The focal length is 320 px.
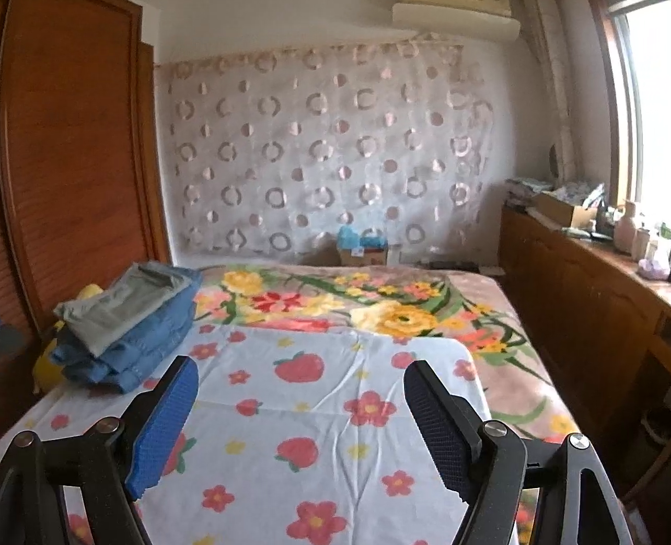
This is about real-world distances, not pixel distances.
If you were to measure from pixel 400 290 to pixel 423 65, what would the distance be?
4.940 feet

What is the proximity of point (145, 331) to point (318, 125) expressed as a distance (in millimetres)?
1872

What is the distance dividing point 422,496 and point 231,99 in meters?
2.317

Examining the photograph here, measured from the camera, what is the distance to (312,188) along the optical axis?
213.1 centimetres

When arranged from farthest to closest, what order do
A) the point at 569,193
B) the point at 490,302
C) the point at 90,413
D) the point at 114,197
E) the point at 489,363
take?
the point at 569,193
the point at 490,302
the point at 114,197
the point at 489,363
the point at 90,413

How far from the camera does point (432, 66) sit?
5.701 ft

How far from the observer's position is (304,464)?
1.051 feet

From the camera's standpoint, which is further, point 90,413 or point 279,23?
point 279,23

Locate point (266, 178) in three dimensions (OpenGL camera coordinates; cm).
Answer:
(-46.4, 65.0, -211.6)

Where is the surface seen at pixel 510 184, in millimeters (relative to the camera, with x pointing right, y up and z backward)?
(1232, 602, -1943)

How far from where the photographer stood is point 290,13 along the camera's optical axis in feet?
5.476

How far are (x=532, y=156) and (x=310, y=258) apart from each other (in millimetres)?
1832

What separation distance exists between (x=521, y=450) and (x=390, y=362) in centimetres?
44.8

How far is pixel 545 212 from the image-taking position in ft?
5.130

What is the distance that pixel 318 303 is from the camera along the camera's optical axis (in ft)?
4.264

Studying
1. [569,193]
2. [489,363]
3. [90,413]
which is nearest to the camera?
[90,413]

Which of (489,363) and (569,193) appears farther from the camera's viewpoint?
(569,193)

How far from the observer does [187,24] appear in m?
1.691

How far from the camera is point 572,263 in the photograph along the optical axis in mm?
1269

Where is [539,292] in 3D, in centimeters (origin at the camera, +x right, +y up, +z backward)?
(118.4, -11.0, -158.5)

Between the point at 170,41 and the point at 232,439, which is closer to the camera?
the point at 232,439

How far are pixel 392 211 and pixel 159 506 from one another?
2106 mm

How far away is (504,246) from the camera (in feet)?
6.742
